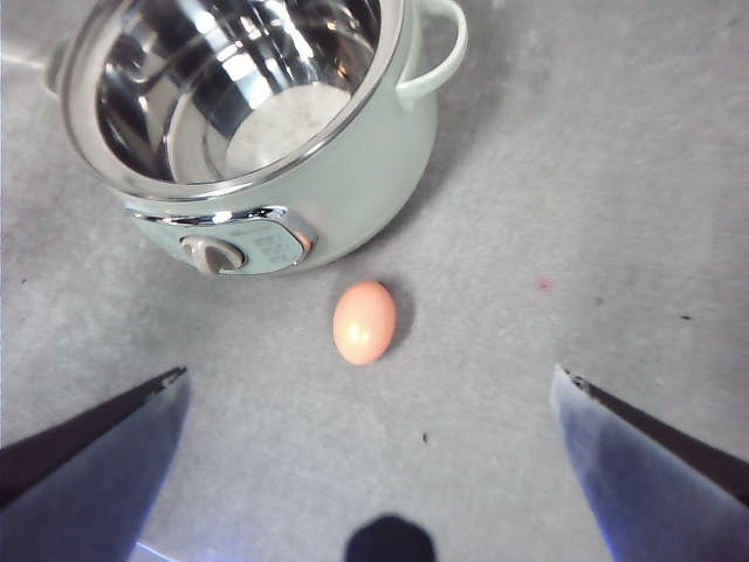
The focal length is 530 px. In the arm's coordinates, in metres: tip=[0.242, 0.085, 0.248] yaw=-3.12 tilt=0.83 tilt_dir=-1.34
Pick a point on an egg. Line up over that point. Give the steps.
Egg: at (364, 322)
Spot straight below the gripper: (458, 468)
Error right in the picture ~ -0.055 m
Error up in the picture ~ 0.088 m
Picture right, in the arm's axes = (cos(yaw), sin(yaw)) = (cos(-3.12), sin(-3.12)) = (-1.000, -0.022)
Picture up, in the arm's axes = (-sin(yaw), cos(yaw)) = (0.022, -1.000)
Move = error right * picture right + error up * picture up = -0.055 * (-1.000, -0.022) + 0.088 * (0.022, -1.000) = (0.057, -0.087) m
New position = tip + move = (0.242, 0.085) + (0.057, -0.087) = (0.299, -0.002) m
Length of the move = sqrt(0.057**2 + (-0.087)**2) = 0.104 m
Lined up before the move (within 0.02 m)? 0.104 >= 0.02, so no
